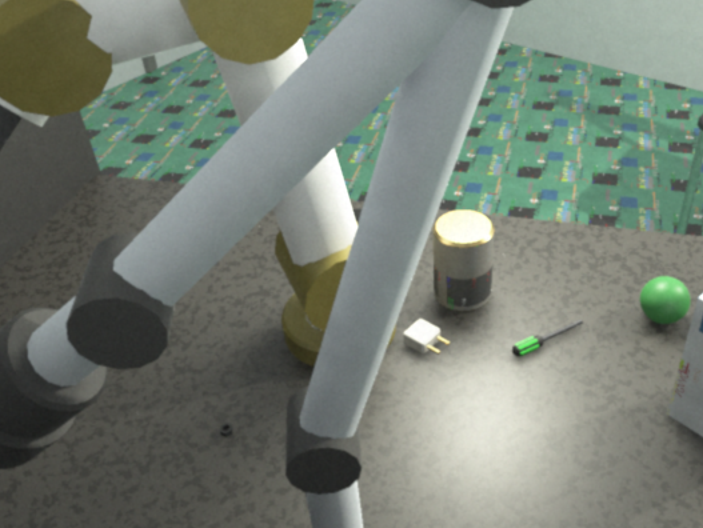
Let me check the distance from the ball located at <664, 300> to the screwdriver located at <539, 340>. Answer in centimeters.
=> 15.2 cm
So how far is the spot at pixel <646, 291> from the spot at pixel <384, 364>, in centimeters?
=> 32.3 cm
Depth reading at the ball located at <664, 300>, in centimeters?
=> 85.9 cm
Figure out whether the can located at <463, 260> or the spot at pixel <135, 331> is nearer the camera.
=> The spot at pixel <135, 331>
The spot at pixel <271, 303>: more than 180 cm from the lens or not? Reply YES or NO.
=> NO
